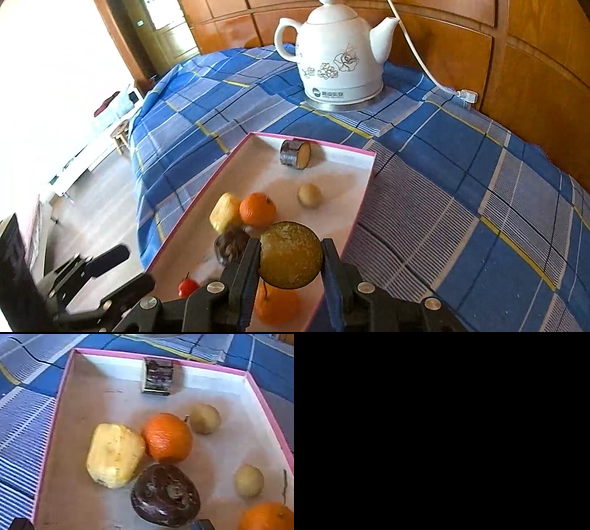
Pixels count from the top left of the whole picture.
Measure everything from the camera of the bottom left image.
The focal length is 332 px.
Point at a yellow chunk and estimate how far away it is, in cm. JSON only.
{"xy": [114, 455], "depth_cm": 22.5}
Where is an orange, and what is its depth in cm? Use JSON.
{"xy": [167, 437], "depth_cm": 23.4}
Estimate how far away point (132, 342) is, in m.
0.405
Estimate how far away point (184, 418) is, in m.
0.302
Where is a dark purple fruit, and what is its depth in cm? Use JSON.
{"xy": [165, 494], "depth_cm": 20.5}
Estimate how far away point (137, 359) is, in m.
0.326
